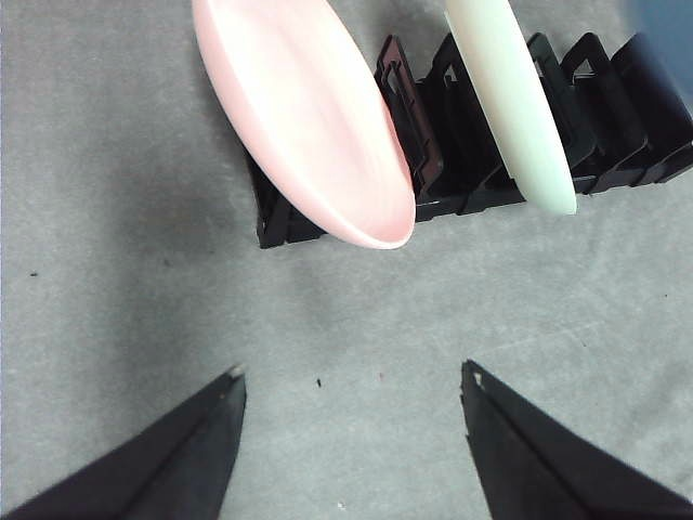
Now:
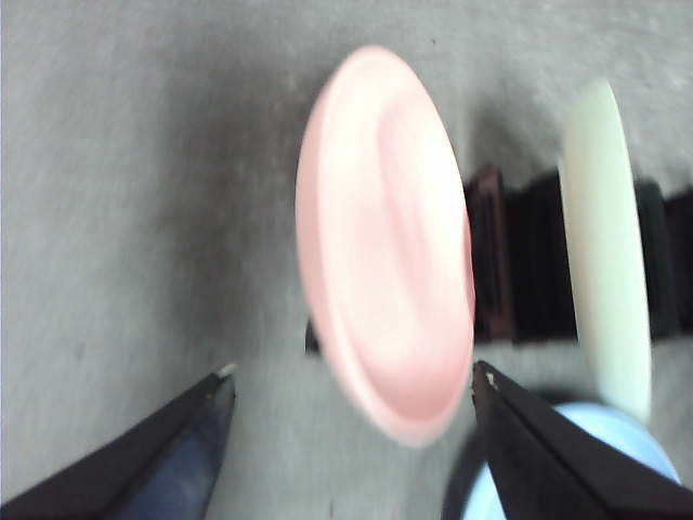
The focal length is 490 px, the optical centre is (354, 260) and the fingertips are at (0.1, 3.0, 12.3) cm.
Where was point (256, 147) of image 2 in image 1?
[172, 79]
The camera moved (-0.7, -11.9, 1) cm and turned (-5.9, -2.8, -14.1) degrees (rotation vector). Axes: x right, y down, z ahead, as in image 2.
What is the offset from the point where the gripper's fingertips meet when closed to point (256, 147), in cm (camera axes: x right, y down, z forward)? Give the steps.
In image 1: (172, 79)
Lens distortion: small
With the camera's turn undone = (172, 79) rotated by (5.9, 2.8, 14.1) degrees = (248, -15)
Parallax in y = -15 - 147 = -162 px
Pixels from centre = -15 - 260 = -275 px
Depth = (focal length * move down - pixels from centre * move ahead) / parallax = (490 * (-11.9) - (-275) * 1) / (-162) = (-5831 - (-275)) / (-162) = -5556 / (-162) = 34.3 cm
Right of the camera = (x - centre x) * depth / focal length = (256 - 354) * 34.3 / 490 = -6.9 cm
Down from the camera = (y - centre y) * depth / focal length = (147 - 260) * 34.3 / 490 = -7.9 cm
From the fingertips = (right, down, depth) - fingertips = (-6.9, -7.9, 34.3) - (0.1, 3.0, 12.3) = (-7.0, -10.9, 22.0) cm
Would closing now pinch that exact spot? no
